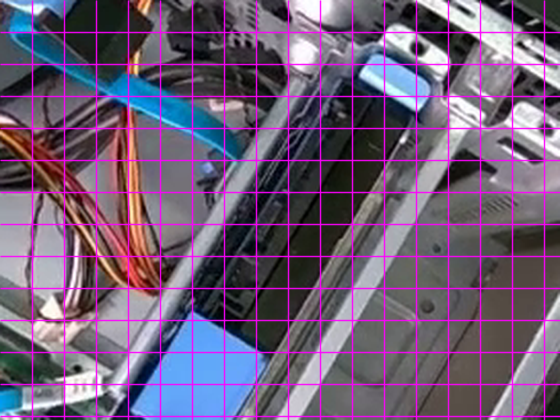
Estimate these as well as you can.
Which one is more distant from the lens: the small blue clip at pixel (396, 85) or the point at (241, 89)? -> point at (241, 89)
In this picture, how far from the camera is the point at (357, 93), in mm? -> 195
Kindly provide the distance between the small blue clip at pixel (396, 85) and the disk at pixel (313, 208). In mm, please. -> 34
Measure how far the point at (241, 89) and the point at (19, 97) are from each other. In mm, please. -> 114
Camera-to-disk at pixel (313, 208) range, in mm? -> 192
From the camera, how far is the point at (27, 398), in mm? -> 270
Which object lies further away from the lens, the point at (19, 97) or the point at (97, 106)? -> point at (19, 97)
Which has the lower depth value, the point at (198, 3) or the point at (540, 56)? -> point at (540, 56)
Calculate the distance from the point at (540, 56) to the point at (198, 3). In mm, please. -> 148
